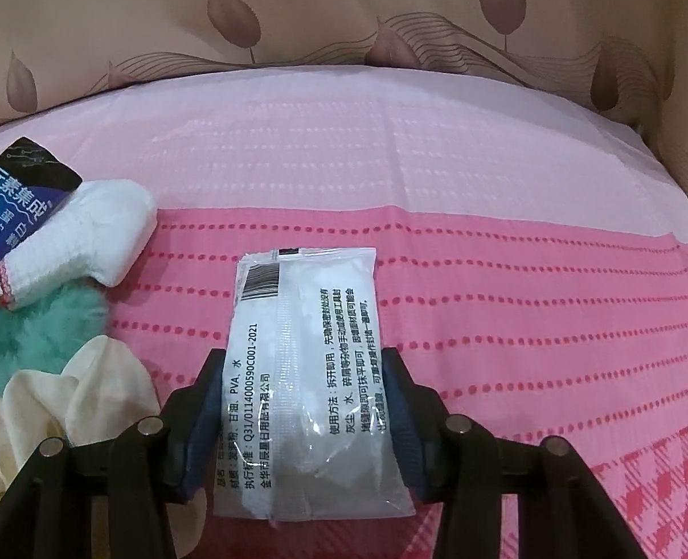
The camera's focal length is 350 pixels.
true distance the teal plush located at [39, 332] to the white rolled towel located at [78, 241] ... 4.2 cm
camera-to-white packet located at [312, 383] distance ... 10.3 cm
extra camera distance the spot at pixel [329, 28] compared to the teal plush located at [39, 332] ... 16.0 cm
